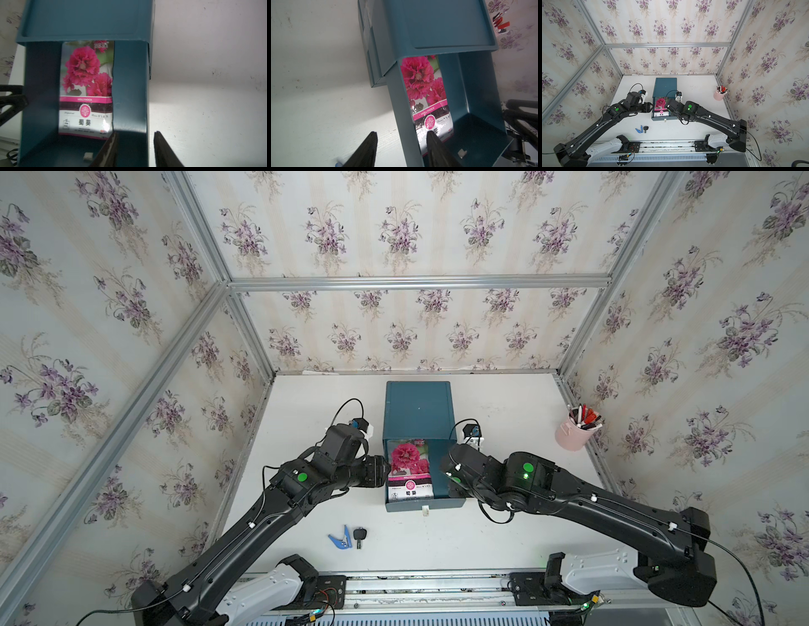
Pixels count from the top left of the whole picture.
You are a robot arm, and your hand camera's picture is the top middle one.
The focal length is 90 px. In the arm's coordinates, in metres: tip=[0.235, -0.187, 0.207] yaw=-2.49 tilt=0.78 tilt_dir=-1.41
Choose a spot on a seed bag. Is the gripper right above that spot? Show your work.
Seed bag: at (428, 92)
Spot straight below the gripper: (374, 114)
Gap right in the picture ≈ 0.070 m
Gap up in the picture ≈ 0.047 m
Picture right, in the arm's axes = (cos(yaw), sin(yaw)) = (cos(-2.49), sin(-2.49)) = (-0.795, -0.606)
Picture up, in the arm's axes = (-sin(yaw), cos(yaw)) = (0.606, -0.795)
Move = gap right × picture right + gap up × picture up = 0.070 × (-0.795, -0.606) + 0.047 × (0.606, -0.795) = (-0.027, -0.080) m
Goal = tip + move = (0.235, -0.187) + (-0.027, -0.080) = (0.208, -0.267) m
Distance to move = √((-0.027)² + (-0.080)²) = 0.084 m
Lined up (within 0.02 m)? 0.084 ≥ 0.02, so no
